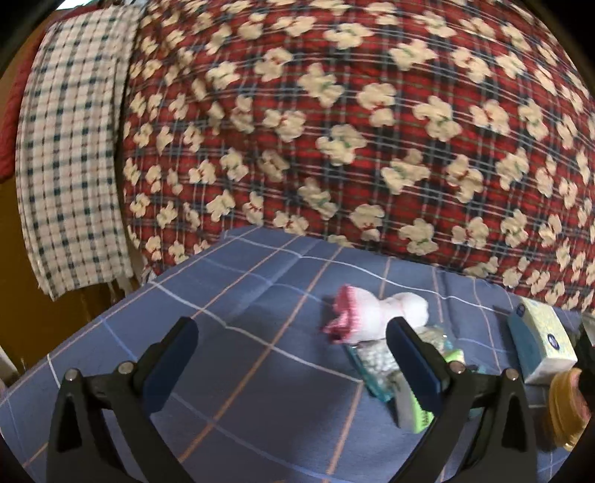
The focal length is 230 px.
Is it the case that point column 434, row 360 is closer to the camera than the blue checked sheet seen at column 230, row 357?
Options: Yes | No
Yes

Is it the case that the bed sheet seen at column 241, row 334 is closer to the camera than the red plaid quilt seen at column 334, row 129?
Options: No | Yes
Yes

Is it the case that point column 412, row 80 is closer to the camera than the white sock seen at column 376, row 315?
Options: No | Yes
No

